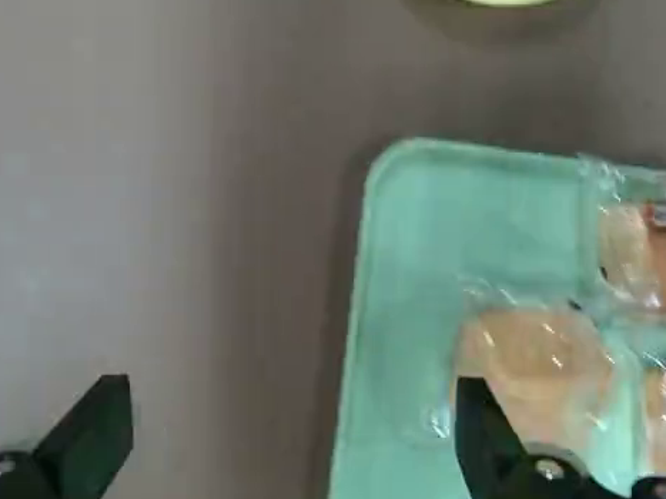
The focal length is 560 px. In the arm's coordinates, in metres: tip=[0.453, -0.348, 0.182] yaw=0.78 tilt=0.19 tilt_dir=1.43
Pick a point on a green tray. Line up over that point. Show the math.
Green tray: pixel (455, 211)
Where the gripper would land: (273, 285)
Offset right in the image ≈ 0.114 m
Offset up in the image ≈ 0.044 m
Image right, in the arm's axes = (cos(yaw), sin(yaw)) = (cos(0.78), sin(0.78)) = (0.711, 0.703)
Image up, in the arm's axes = (-sin(yaw), cos(yaw)) = (-0.703, 0.711)
Move = offset right × image right + offset up × image up = 0.114 × (0.711, 0.703) + 0.044 × (-0.703, 0.711) = (0.050, 0.111) m
Target = tip + move = (0.453, -0.348) + (0.050, 0.111) = (0.503, -0.237) m
Length of the move = √(0.050² + 0.111²) = 0.122 m
Lined up before the move (within 0.02 m)? 0.122 ≥ 0.02, so no
